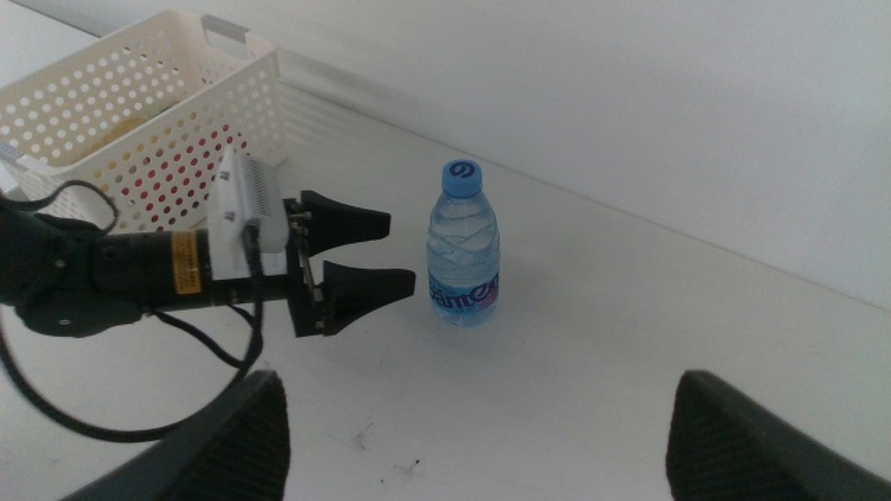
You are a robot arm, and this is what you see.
Operator: Is the gripper pointing at the bottle located at column 464, row 244 tightly enough, meaning within 2 in? Yes or no?
Robot: no
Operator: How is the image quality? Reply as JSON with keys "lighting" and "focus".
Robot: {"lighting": "dim and slightly hazy", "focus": "fairly soft, with blurry dark shapes at the bottom edge"}
Operator: I need the approach-axis distance from the fingertips to the bottle located at column 464, row 244. (Unit: inches) Just the number.
Robot: 15.0
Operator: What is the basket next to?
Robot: The basket is next to the white wall, behind the robot arm.
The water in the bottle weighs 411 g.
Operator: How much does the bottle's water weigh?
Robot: 411 g
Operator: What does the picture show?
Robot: A black robot arm with a two-finger gripper reaches toward a small plastic water bottle on a white surface, with a white perforated basket behind the arm and dark gripper fingers at the bottom edge.
